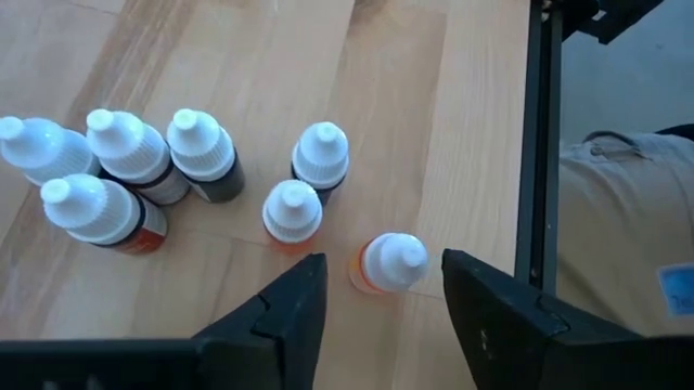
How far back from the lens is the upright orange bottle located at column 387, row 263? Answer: Its depth is about 0.09 m.
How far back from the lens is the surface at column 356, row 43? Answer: Its depth is about 0.16 m.
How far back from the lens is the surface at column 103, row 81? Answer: Its depth is about 0.14 m.
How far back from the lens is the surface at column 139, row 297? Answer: Its depth is about 0.12 m.
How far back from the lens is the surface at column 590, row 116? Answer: Its depth is about 1.10 m.
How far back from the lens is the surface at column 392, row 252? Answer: Its depth is about 0.09 m.
